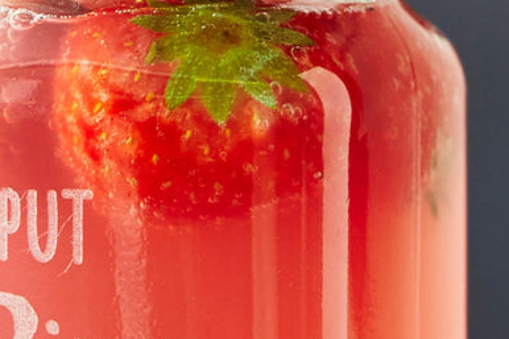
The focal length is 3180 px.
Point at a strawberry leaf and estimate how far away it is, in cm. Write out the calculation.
Location: (223, 49)
Edge pixels: (137, 24), (299, 69)
Apparent size = √((299 − 137)² + (69 − 24)²) = 168 px
Physical size ≈ 2.2 cm
Depth = focal length × physical size ÷ apparent size = 3180 × 2.2 ÷ 168 = 41.6 cm
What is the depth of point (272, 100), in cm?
41.0
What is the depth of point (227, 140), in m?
0.410
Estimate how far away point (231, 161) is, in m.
0.411
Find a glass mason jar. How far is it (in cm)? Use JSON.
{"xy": [112, 290], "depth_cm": 41.3}
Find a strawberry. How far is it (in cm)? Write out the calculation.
Location: (185, 104)
Edge pixels: (53, 107), (314, 99)
Apparent size = √((314 − 53)² + (107 − 99)²) = 261 px
Physical size ≈ 3.4 cm
Depth = focal length × physical size ÷ apparent size = 3180 × 3.4 ÷ 261 = 41.4 cm
